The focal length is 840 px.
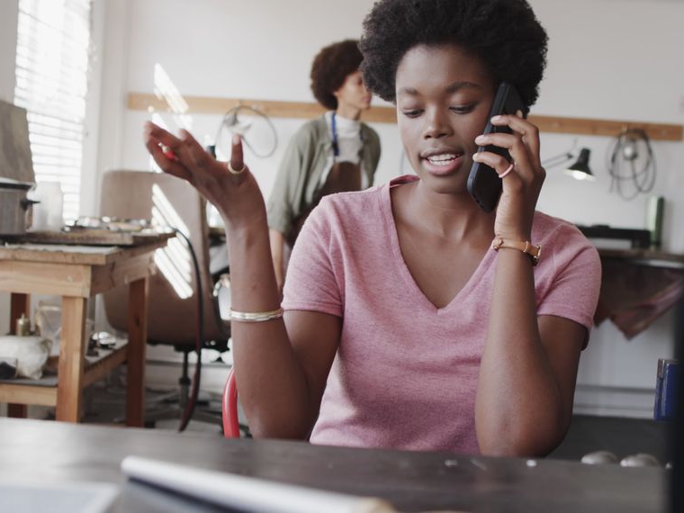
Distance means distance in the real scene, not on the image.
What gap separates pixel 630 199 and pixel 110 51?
3.38 meters

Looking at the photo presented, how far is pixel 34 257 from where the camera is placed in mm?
2280

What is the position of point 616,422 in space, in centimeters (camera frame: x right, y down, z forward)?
(164, 99, 505)

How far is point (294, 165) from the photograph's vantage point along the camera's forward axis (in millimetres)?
3632

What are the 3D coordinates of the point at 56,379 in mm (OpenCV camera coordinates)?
(-841, 361, 2471)

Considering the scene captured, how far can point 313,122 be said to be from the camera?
145 inches

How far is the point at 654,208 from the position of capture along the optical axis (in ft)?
17.3

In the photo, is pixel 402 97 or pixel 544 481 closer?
pixel 544 481

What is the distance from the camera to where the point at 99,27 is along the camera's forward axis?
192 inches

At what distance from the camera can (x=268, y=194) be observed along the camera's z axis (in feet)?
17.3

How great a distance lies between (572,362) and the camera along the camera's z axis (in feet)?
4.13

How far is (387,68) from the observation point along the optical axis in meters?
1.50

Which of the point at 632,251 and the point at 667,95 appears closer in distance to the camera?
the point at 632,251

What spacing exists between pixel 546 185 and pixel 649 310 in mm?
1081

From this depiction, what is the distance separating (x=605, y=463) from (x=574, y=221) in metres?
4.72

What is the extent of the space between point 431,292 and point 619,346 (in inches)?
170

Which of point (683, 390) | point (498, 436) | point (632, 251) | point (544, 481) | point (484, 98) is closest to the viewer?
point (683, 390)

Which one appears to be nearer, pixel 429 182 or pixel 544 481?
pixel 544 481

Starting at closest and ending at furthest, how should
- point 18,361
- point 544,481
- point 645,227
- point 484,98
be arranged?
point 544,481 → point 484,98 → point 18,361 → point 645,227

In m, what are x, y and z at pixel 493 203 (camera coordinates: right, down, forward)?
(0.25, -0.09, 1.41)

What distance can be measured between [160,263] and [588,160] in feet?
9.07

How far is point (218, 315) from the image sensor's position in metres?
3.59

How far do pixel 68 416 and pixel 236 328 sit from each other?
1405 millimetres
